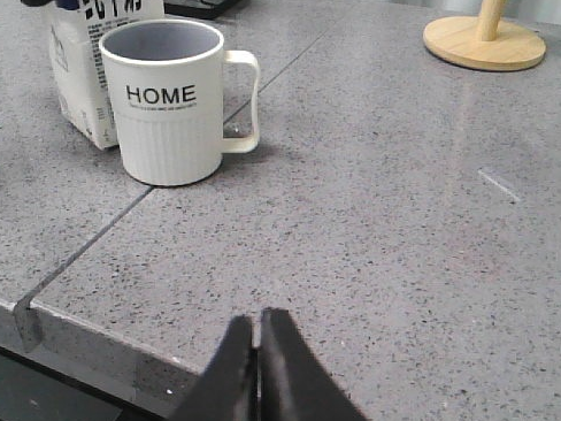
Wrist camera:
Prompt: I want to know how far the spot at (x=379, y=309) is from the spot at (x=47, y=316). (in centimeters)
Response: 18.4

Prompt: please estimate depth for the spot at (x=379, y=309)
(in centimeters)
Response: 31.8

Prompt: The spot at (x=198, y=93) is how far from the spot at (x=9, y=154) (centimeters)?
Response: 17.5

